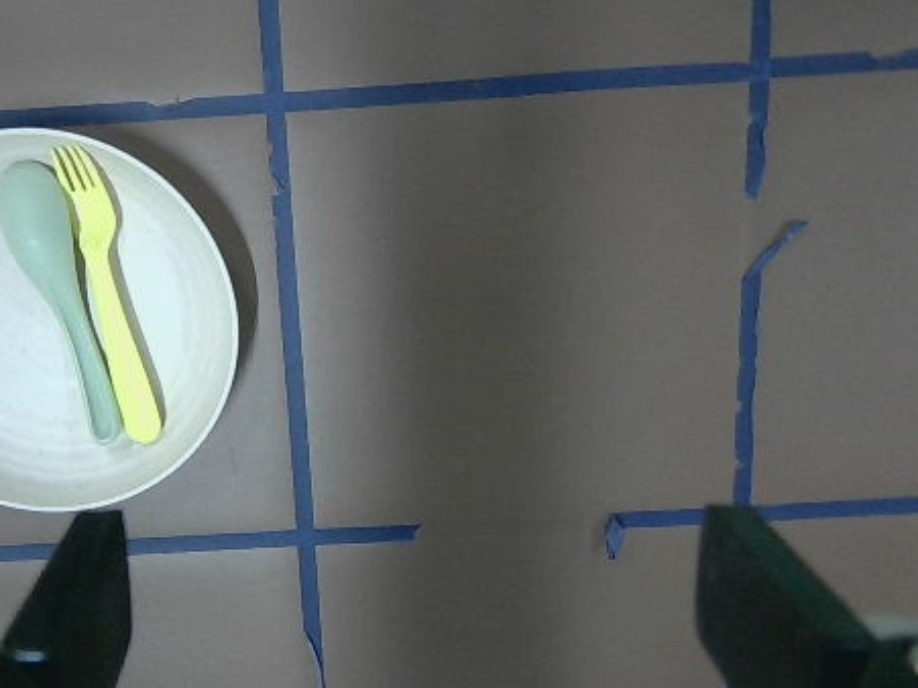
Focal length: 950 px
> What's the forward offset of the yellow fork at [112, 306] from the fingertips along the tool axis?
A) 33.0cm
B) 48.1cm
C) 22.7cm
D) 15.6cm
A) 33.0cm
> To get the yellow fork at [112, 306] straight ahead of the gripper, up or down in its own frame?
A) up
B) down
B) down
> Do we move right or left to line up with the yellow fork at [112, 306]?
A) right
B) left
B) left
